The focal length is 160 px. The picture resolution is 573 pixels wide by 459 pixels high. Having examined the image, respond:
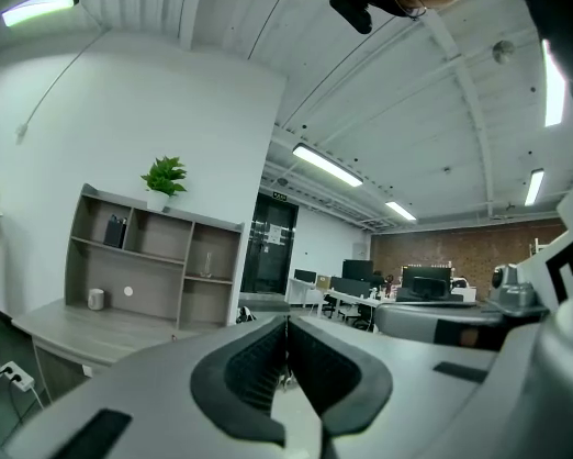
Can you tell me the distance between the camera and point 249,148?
3.506 feet

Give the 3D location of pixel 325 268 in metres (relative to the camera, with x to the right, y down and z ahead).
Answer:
(1.121, 1.119, 4.600)

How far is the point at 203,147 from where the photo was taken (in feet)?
2.999

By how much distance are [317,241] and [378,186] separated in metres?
2.161

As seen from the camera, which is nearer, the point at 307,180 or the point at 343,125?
the point at 343,125

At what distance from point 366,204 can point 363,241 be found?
1.839 m

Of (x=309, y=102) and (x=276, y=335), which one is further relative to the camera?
(x=309, y=102)

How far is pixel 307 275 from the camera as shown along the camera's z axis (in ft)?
11.422

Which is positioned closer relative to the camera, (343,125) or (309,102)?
(309,102)

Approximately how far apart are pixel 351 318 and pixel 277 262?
2267 mm

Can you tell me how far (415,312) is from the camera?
0.294ft

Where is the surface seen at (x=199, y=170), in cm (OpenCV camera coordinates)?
(-51.7, -35.3, 89.4)

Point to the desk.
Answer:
(101, 329)

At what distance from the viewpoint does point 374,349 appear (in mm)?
60

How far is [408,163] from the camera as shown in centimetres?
218.5

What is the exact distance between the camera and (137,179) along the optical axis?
0.717m

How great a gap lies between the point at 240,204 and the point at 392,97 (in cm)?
186.8

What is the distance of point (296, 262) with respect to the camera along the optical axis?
13.844 ft
